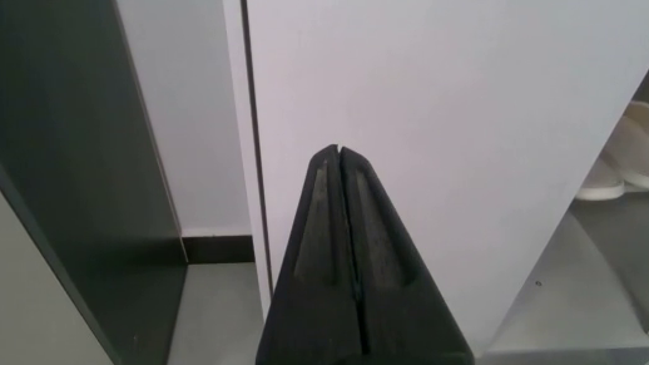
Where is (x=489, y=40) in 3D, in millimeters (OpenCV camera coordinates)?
(84, -72, 214)

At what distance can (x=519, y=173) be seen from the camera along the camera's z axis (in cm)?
27.7

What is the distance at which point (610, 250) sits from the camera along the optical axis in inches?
21.94

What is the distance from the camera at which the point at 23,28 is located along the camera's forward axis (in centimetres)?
28.0

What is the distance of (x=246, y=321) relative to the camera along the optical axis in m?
0.636

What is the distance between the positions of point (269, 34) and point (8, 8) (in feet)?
0.661

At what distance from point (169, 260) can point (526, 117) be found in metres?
0.519

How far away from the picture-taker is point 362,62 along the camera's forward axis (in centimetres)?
21.5

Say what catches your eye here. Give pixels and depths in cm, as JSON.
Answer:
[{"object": "white slippers", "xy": [640, 153], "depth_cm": 40.8}]

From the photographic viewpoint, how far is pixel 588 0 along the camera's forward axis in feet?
0.672

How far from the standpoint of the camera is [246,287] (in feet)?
2.209

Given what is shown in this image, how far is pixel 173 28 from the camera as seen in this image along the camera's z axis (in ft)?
1.465

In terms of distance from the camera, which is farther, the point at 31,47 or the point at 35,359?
the point at 35,359

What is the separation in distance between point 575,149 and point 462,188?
7.2 cm

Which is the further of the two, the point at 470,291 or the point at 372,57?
the point at 470,291

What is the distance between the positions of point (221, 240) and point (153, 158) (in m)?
0.194

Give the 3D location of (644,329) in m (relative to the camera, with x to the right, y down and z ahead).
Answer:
(0.376, 0.172, 0.504)

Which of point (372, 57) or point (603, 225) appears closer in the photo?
point (372, 57)
